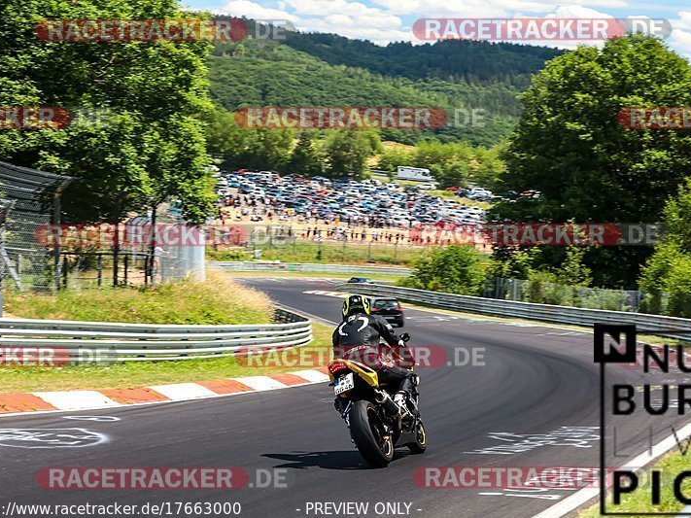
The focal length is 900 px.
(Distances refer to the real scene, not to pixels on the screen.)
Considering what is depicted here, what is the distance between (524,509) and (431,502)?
0.82 meters

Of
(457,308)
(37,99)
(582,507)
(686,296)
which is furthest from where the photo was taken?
(457,308)

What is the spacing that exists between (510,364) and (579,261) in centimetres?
2471

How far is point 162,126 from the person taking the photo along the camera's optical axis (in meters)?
27.3

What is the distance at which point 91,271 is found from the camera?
930 inches

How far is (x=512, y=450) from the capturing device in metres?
11.0

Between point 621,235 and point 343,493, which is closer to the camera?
point 343,493

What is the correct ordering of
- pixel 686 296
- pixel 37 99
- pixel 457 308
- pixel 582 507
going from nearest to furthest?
1. pixel 582 507
2. pixel 37 99
3. pixel 686 296
4. pixel 457 308

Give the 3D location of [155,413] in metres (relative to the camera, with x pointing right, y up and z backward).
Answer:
(-2.69, -2.20, -12.81)

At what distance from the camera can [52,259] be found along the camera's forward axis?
22.8 metres

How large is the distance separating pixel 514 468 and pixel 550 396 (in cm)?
710

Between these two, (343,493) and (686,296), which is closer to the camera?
(343,493)

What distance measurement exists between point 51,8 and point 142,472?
18.9 metres

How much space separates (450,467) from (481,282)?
138 feet

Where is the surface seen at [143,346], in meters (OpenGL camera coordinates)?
(-4.22, -1.82, -18.81)

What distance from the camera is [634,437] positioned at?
1189 centimetres

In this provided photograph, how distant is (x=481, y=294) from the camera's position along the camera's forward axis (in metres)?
49.3

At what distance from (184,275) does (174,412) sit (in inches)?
648

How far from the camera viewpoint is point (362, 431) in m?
9.15

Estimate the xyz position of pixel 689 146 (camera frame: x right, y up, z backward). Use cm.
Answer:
(1809, 593, -4702)

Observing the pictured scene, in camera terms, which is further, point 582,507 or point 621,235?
point 621,235

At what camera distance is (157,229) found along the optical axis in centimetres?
2958

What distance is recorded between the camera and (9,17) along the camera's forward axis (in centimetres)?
2402
